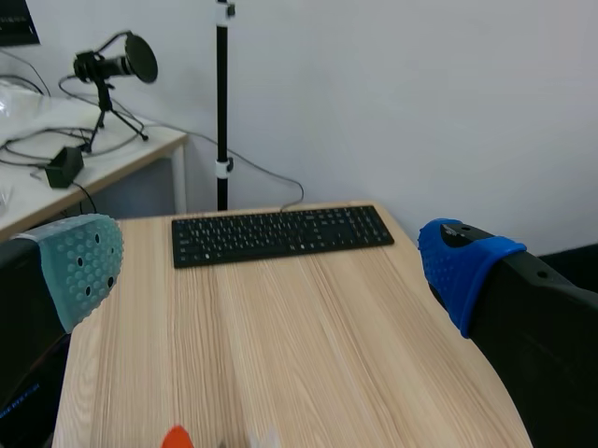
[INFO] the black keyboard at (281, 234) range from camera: 26.9 in.
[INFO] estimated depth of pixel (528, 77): 24.2 in.
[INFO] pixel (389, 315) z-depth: 23.0 in.
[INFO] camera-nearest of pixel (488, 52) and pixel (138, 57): Pixel (488, 52).
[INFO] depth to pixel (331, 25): 27.3 in.
